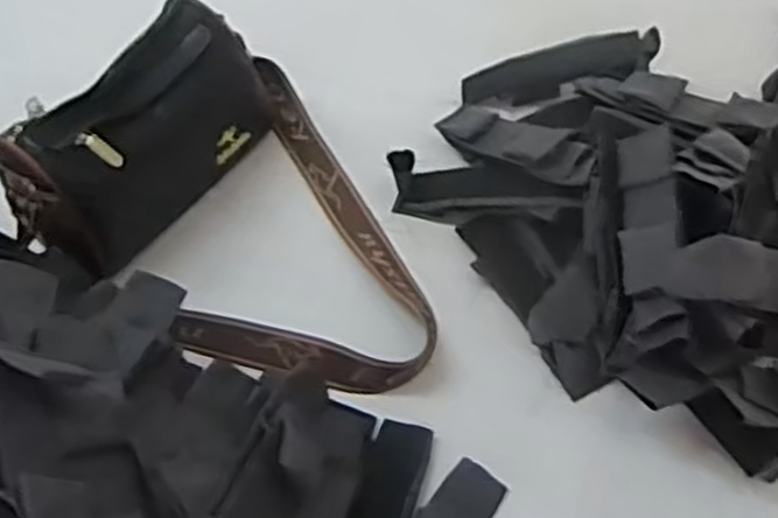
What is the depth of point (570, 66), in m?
0.80
